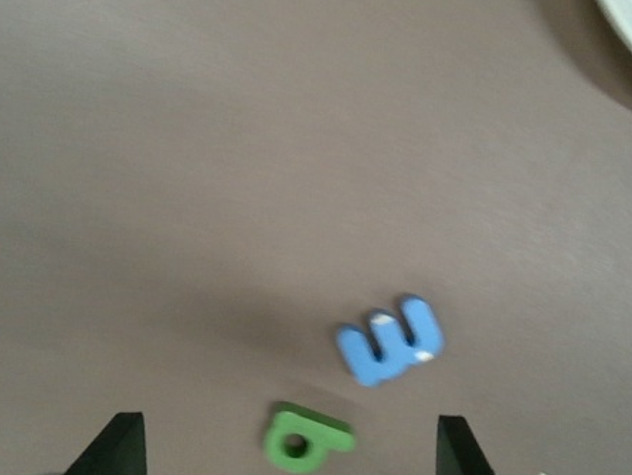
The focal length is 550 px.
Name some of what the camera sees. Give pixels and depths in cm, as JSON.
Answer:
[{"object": "small green letter", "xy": [308, 438], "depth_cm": 21.6}]

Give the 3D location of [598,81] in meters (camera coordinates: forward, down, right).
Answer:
(0.203, -0.058, 0.106)

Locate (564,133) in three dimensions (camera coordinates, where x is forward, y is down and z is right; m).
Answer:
(0.205, -0.039, 0.094)

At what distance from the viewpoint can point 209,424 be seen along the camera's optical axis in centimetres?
21.9

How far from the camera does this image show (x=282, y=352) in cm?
21.5

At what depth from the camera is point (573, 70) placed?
0.663 feet

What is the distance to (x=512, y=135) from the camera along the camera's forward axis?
0.673ft

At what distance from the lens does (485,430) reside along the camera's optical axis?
220 mm

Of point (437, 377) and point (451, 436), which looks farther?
point (437, 377)

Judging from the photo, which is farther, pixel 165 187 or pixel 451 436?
pixel 165 187

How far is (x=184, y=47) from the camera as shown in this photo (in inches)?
7.88

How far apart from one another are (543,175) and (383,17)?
0.084 m

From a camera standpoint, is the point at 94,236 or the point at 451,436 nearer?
the point at 451,436

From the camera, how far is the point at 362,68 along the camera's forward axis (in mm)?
202

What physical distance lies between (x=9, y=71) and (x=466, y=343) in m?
0.200

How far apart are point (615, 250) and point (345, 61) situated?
0.417 ft

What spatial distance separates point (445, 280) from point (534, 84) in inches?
3.16

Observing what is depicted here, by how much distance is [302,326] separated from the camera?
21.4 cm
